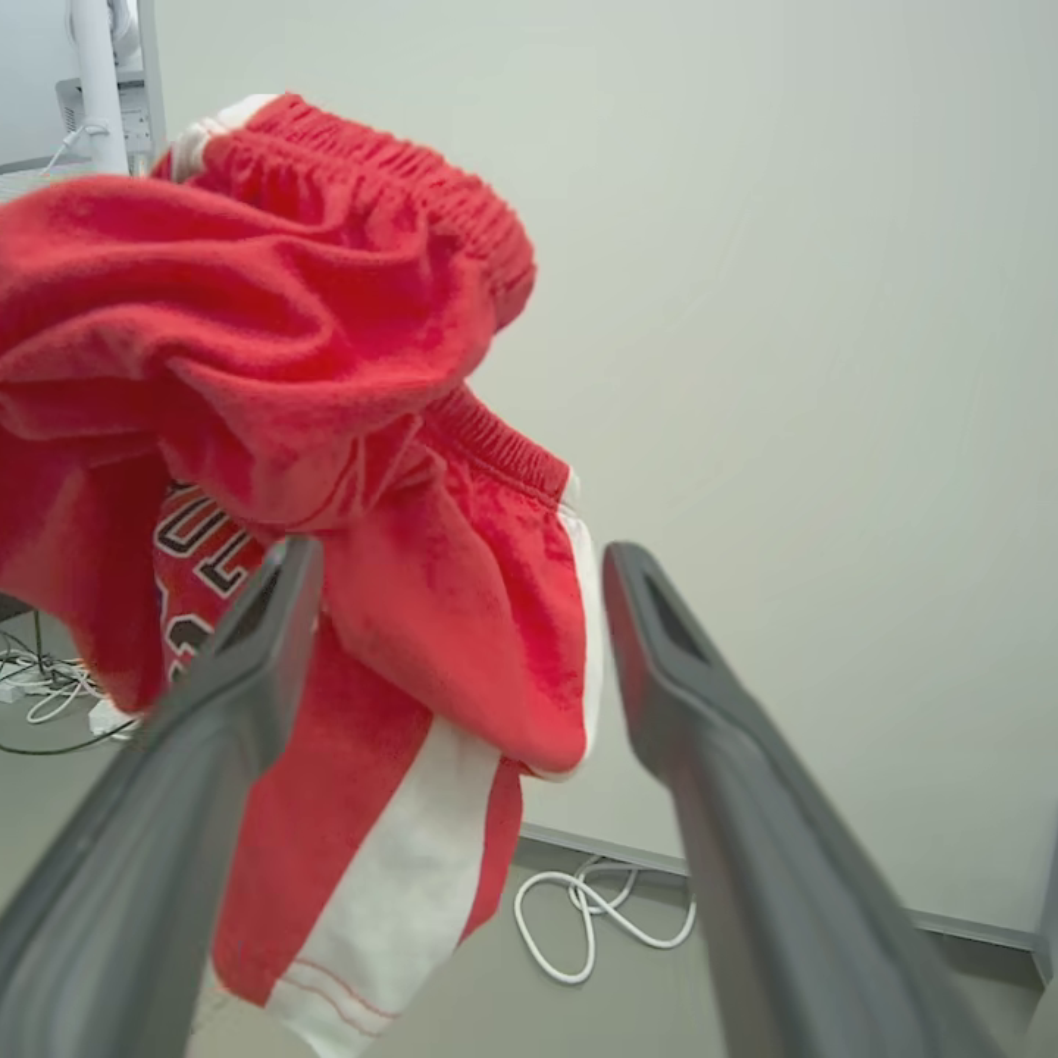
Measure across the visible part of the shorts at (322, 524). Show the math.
Real size: about 15.9 cm
Endpoints: (110, 178), (516, 840)
Apparent size = sqrt((516 - 110)^2 + (840 - 178)^2) = 777 px
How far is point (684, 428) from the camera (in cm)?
67.0
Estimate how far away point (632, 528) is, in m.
0.712
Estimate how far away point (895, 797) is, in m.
0.669
